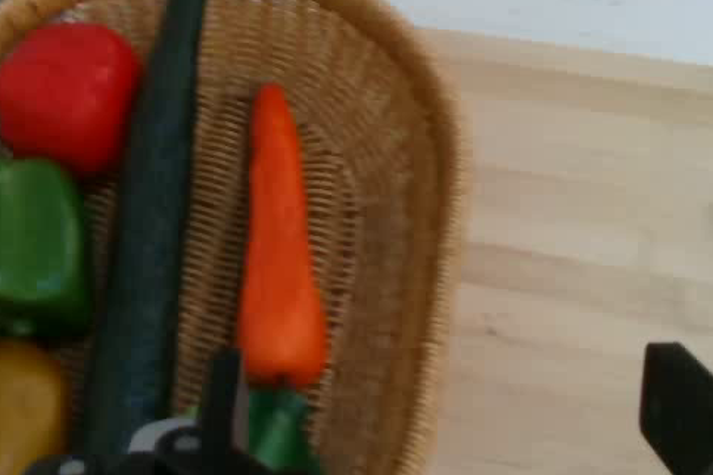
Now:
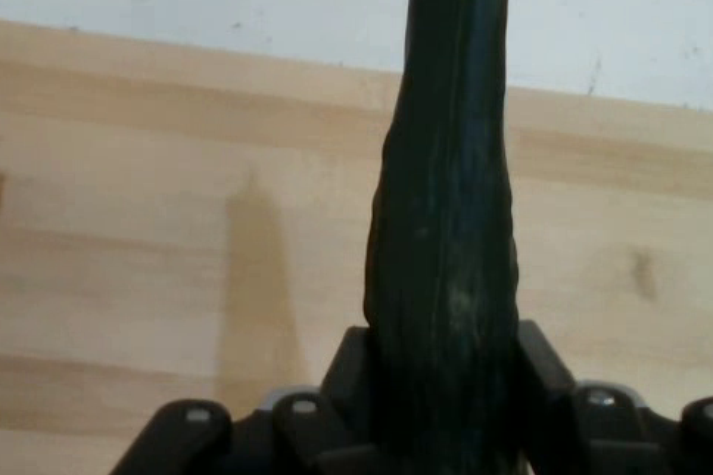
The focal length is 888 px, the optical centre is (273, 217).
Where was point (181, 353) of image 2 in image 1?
[572, 246]
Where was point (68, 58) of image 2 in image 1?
[474, 52]
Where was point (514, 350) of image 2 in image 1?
out of view
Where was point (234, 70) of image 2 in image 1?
[593, 60]
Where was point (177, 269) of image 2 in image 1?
[564, 192]
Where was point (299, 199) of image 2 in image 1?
[649, 149]
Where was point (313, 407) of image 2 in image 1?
on the gripper
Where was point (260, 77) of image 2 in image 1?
[613, 65]
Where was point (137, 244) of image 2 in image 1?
[534, 175]
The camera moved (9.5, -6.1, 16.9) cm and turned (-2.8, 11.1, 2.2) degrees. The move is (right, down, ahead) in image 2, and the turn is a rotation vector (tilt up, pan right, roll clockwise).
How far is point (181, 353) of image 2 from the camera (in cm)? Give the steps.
Match in image 1: (572, 246)
Lens distortion: small
With the camera's turn undone = (572, 246) rotated by (2.8, -11.1, -2.2) degrees = (390, 194)
Shift in x = 390 - 181 = 209 px
Pixels from centre = 390 - 273 = 117 px
Depth = (focal length × move right - pixels from centre × move ahead) / shift = (888 × 9.5 - 117 × 16.9) / 209 = (8436 - 1977.3) / 209 = 6458.7 / 209 = 30.9 cm
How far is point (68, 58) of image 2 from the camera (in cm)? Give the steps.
Match in image 1: (474, 52)
Lens distortion: small
With the camera's turn undone = (474, 52) rotated by (2.8, -11.1, -2.2) degrees = (293, 7)
Shift in x = 293 - 68 = 225 px
Pixels from centre = 293 - 273 = 20 px
Depth = (focal length × move right - pixels from centre × move ahead) / shift = (888 × 9.5 - 20 × 16.9) / 225 = (8436 - 338) / 225 = 8098 / 225 = 36.0 cm
